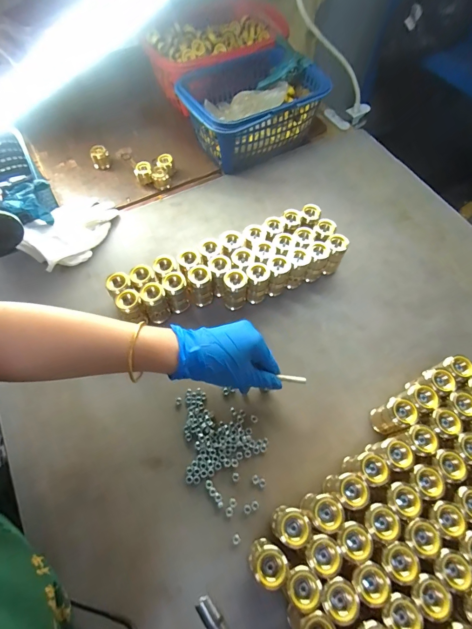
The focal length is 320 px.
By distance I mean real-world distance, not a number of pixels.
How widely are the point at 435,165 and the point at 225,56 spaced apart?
121.6 centimetres

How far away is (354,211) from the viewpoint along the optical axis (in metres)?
0.567

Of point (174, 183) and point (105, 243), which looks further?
point (174, 183)

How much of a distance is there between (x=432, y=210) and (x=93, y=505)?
67.1 centimetres

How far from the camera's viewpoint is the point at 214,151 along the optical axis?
60.8 cm

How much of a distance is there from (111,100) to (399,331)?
0.726m

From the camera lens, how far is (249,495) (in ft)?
1.208

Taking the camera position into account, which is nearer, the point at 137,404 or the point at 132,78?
the point at 137,404

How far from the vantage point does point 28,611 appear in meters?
0.243

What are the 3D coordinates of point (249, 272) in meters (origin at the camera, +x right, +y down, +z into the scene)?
(0.018, -0.058, 0.446)

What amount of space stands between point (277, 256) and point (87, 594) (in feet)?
1.421

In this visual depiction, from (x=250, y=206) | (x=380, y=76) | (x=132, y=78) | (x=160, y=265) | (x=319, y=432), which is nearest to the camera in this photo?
(x=319, y=432)

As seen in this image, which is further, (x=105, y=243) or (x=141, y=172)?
(x=141, y=172)

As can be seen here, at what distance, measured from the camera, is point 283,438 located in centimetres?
39.7

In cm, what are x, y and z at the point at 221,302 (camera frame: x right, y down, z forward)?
(-2.2, -1.8, 48.7)

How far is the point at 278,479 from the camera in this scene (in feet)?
1.239

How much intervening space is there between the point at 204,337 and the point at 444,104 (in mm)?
1471

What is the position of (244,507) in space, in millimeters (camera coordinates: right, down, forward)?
(9, 215, 361)

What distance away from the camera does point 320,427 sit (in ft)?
1.326

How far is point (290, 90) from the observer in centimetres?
60.7

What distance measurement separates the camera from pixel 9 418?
377mm

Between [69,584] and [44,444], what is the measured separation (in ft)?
0.463

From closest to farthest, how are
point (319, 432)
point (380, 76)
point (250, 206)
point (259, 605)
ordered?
point (259, 605), point (319, 432), point (250, 206), point (380, 76)
